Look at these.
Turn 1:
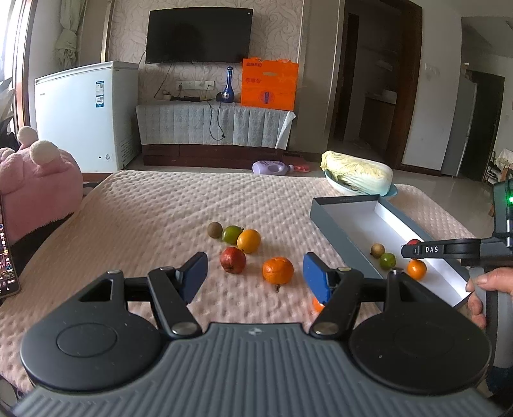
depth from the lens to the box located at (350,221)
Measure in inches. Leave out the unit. 17.4
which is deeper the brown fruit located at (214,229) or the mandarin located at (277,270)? brown fruit
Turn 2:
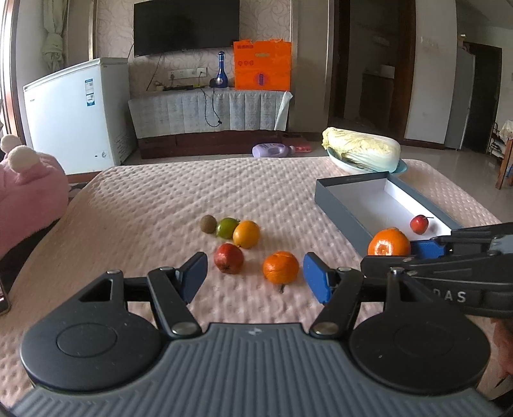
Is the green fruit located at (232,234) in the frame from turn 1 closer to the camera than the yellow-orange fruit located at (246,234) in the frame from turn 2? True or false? False
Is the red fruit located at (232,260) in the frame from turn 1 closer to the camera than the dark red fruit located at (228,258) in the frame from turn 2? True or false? False
